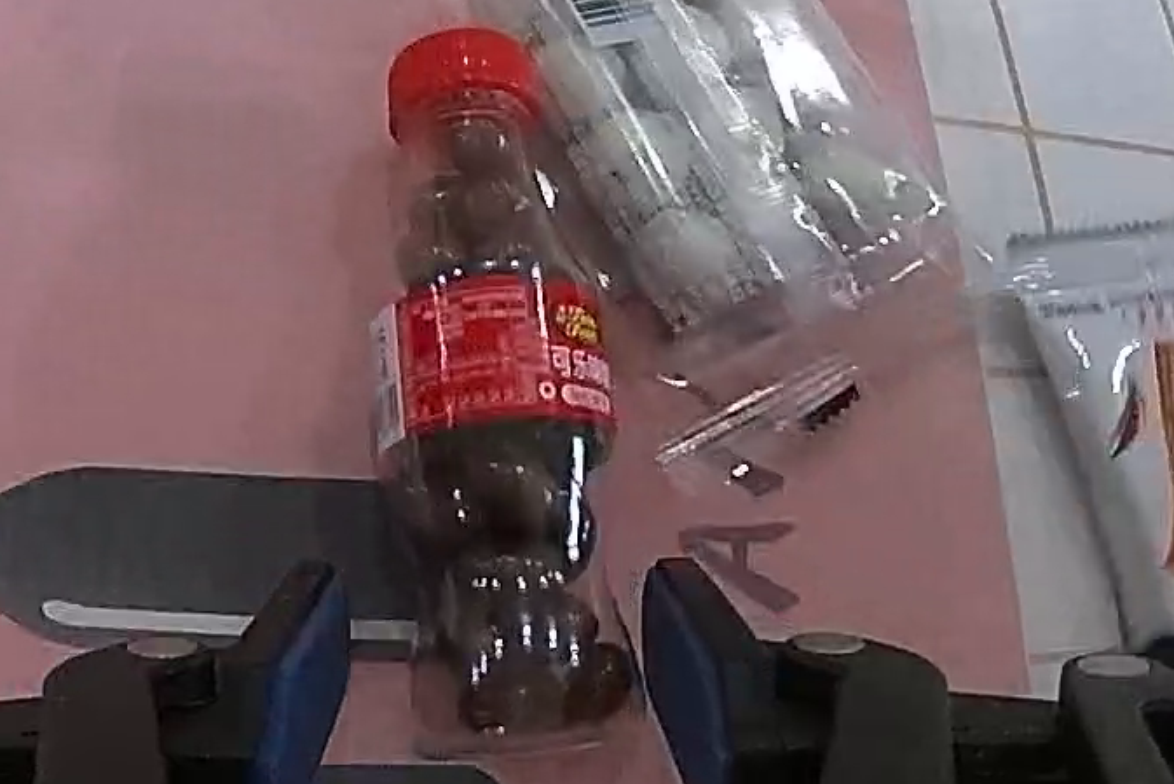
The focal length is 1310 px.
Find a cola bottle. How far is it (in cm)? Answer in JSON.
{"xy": [494, 397], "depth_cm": 15.9}
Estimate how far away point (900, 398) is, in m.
0.199
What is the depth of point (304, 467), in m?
0.175
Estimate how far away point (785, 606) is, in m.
0.181
